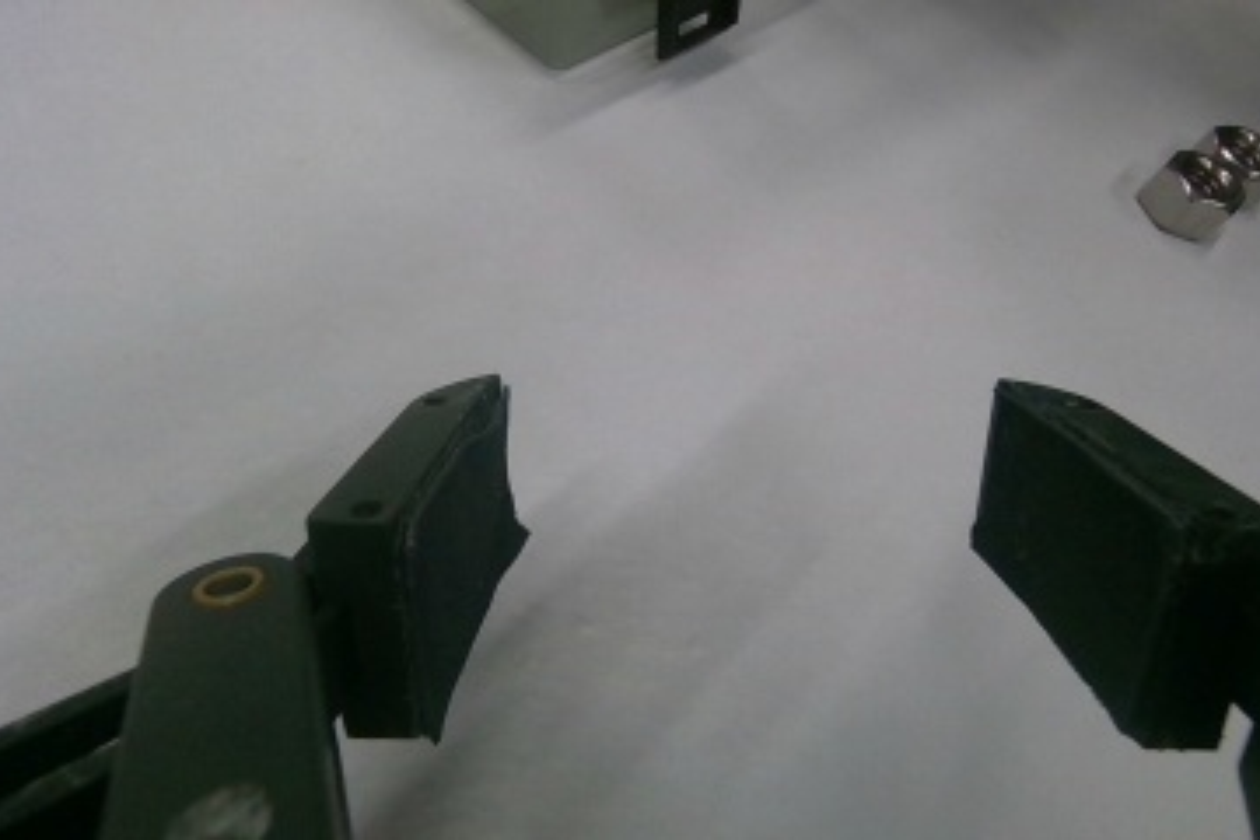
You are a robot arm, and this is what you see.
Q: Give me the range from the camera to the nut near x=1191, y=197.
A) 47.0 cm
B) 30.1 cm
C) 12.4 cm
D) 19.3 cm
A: D
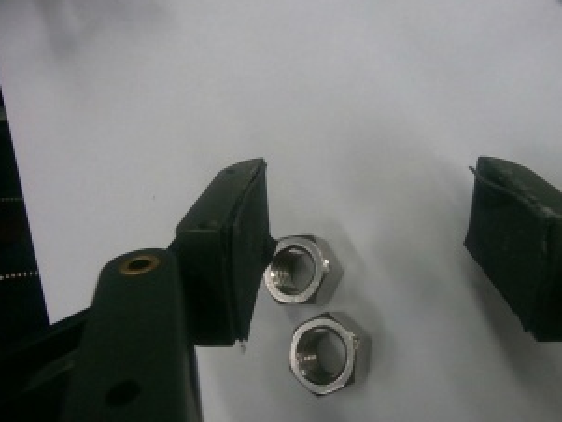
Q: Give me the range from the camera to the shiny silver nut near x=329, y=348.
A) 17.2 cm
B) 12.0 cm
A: B
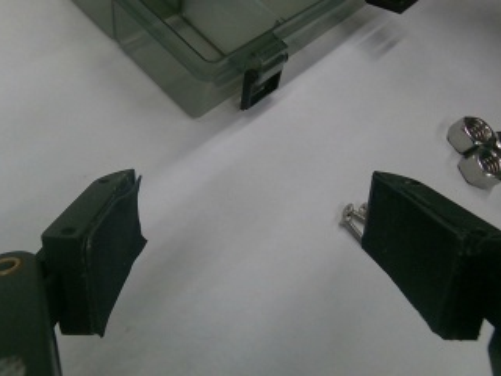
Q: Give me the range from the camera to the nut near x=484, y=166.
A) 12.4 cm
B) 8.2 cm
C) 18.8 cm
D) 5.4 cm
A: C
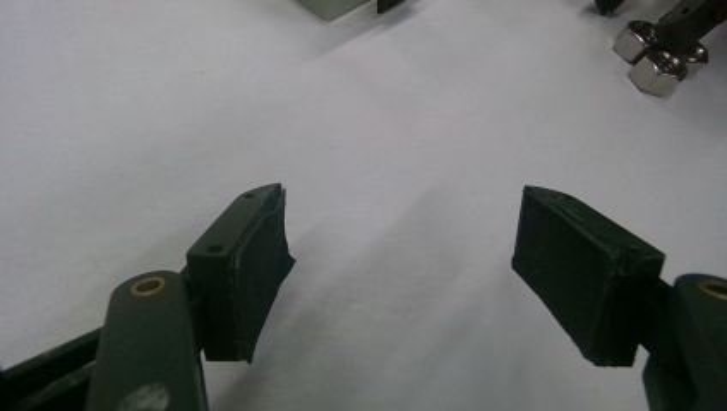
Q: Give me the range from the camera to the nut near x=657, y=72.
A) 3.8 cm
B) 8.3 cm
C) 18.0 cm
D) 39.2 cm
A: C
